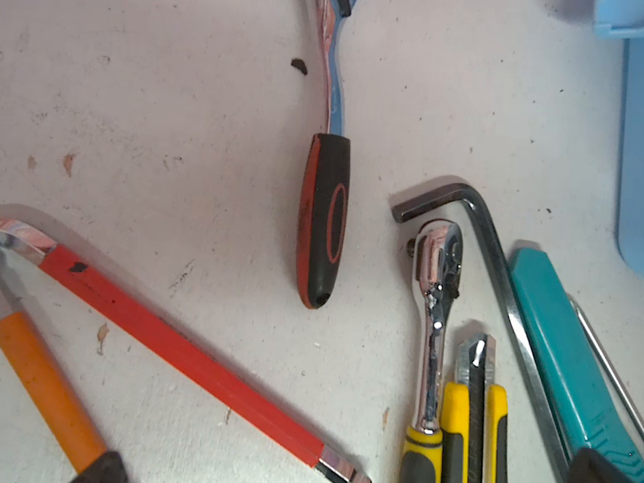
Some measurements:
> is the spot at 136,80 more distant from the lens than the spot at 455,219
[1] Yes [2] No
[2] No
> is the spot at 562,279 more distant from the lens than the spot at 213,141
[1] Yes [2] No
[1] Yes
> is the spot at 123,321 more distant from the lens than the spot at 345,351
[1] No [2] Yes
[1] No
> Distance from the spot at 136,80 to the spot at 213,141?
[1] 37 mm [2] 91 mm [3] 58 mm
[1] 37 mm
